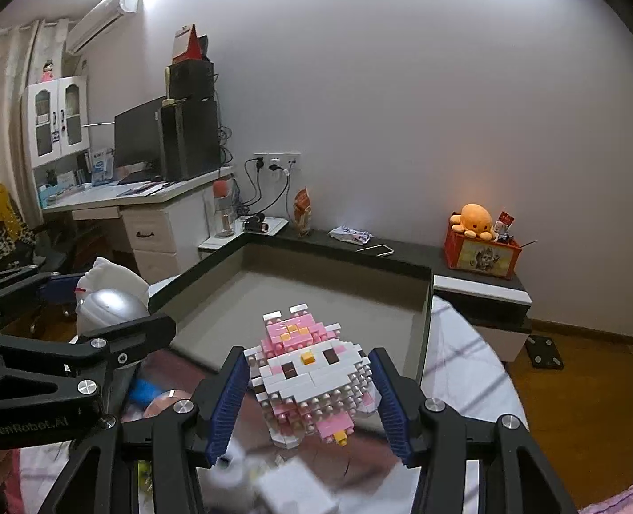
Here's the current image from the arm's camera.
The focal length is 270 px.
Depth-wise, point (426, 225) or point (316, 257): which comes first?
point (316, 257)

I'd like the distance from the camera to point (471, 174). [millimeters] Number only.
1050

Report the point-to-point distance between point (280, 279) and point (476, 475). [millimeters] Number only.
337

